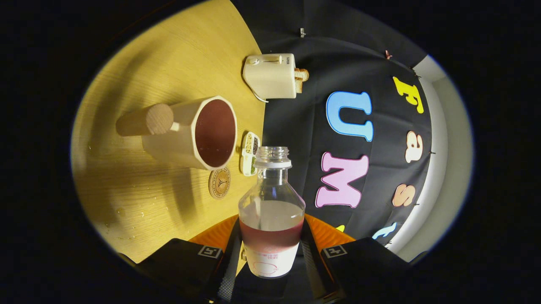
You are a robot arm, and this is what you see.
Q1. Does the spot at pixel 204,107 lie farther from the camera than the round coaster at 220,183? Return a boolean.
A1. false

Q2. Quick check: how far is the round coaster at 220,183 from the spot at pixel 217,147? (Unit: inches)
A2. approximately 6.4in

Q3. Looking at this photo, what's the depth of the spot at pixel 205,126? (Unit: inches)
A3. approximately 5.4in

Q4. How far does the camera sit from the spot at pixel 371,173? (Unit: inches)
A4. approximately 25.9in

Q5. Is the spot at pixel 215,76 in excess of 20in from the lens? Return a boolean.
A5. false

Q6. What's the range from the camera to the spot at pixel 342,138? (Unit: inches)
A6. approximately 26.2in

